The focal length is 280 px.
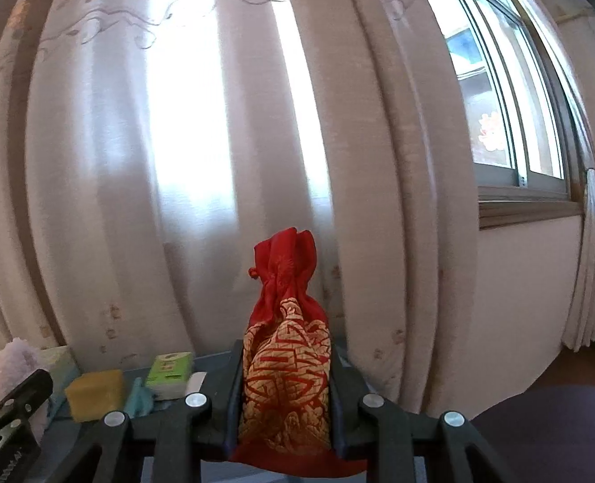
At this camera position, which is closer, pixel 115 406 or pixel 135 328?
pixel 115 406

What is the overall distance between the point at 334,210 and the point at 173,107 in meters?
0.226

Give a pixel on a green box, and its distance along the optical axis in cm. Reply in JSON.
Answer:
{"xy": [170, 373], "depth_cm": 24.8}

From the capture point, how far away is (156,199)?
0.286m

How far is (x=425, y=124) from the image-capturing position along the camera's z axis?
0.288m

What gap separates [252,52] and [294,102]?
85 mm

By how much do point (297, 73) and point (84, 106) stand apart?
259 millimetres

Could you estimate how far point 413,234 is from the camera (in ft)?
0.782

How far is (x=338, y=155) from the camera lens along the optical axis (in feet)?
0.806

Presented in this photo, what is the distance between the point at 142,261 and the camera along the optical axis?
0.284 metres

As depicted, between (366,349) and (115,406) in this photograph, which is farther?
(366,349)

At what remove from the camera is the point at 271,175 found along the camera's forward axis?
31.2 centimetres

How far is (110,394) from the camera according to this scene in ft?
0.604

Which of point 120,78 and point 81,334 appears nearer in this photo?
point 120,78

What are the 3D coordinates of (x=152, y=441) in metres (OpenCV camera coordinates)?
(-0.041, 0.056, 0.055)

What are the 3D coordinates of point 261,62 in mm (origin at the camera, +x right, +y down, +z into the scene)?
(-38, -217, 279)

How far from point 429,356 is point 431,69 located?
35.8cm

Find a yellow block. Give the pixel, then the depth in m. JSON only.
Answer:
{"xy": [95, 393], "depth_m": 0.177}

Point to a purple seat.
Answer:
[555, 451]

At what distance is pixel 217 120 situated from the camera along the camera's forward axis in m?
0.295
